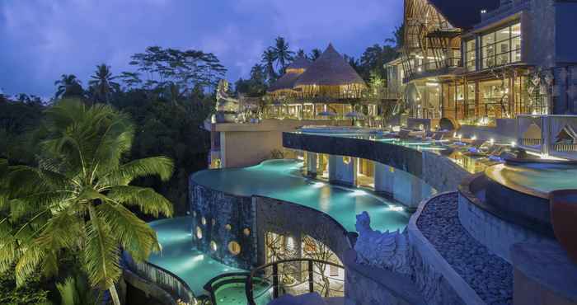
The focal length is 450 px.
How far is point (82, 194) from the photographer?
10.7m

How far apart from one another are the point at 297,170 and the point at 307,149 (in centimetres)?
409

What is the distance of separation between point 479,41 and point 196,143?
28657 mm

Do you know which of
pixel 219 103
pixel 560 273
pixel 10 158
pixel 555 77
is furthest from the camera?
pixel 219 103

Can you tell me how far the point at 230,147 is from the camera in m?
29.2

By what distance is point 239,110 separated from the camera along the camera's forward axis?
3025 centimetres

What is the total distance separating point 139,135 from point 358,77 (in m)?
20.4

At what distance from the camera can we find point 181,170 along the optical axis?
41562 millimetres

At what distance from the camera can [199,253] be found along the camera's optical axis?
18828 millimetres

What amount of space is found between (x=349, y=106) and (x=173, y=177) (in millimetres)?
17606

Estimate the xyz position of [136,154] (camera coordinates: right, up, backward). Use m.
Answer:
(-13.89, -0.19, -40.88)

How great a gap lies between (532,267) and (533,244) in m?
0.58

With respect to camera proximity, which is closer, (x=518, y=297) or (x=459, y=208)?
(x=518, y=297)

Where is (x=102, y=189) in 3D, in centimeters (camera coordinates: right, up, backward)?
(-502, -99, -1210)

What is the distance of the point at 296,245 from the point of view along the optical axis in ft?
50.0

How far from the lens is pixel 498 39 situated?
22.2 metres

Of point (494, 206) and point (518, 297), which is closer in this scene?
point (518, 297)

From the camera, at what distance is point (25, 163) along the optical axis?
27172mm

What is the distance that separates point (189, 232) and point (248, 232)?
668 cm

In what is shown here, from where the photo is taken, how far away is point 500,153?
11.8 meters

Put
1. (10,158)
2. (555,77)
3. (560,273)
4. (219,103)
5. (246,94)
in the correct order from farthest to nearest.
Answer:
(246,94) → (219,103) → (10,158) → (555,77) → (560,273)

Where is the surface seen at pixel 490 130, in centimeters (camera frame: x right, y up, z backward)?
(782, 85, -1738)

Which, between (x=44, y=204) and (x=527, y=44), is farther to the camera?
(x=527, y=44)
